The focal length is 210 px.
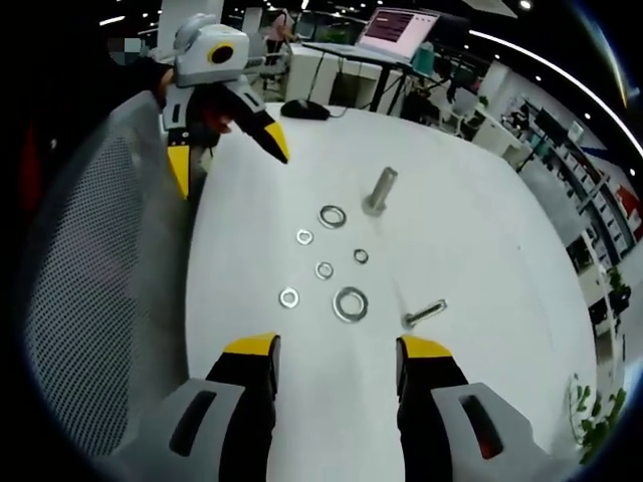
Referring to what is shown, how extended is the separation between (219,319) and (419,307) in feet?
0.675

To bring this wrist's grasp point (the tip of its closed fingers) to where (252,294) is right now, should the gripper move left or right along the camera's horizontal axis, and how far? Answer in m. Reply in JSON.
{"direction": "left", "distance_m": 0.076}

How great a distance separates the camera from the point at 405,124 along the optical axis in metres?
0.534

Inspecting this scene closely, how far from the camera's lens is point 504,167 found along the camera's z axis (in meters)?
0.659

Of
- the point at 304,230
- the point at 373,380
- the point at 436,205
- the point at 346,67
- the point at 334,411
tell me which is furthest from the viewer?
the point at 346,67

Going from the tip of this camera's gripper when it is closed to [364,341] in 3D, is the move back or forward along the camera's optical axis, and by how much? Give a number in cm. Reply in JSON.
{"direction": "forward", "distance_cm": 5.9}

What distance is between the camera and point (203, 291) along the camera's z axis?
0.584 ft

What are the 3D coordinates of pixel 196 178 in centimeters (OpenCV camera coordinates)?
(-19.0, -9.6, 25.3)

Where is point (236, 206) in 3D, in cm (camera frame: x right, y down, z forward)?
(-11.3, -4.8, 24.2)

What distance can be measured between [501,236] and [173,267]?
550 mm

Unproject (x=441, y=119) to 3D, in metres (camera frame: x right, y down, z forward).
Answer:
(1.213, -1.349, 1.772)

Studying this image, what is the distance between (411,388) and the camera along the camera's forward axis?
6.3cm

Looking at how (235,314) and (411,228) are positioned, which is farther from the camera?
(411,228)

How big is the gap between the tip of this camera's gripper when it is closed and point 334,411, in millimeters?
83

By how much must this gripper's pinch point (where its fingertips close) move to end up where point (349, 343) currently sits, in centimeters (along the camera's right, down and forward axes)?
(1.5, 2.9, 5.5)

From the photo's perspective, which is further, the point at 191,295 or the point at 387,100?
the point at 387,100

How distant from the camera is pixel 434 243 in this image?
276 mm

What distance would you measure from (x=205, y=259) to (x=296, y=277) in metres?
0.099

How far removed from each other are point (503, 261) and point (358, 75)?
2.054 meters

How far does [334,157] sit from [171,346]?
1.147 ft

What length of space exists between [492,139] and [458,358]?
11.778 ft

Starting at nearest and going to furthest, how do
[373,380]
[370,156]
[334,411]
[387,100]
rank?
[334,411] → [373,380] → [370,156] → [387,100]

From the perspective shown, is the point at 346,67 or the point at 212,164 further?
the point at 346,67

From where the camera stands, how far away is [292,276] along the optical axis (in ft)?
0.681

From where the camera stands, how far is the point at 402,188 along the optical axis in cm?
33.0

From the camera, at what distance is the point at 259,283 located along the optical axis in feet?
0.644

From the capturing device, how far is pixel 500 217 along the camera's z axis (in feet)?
1.248
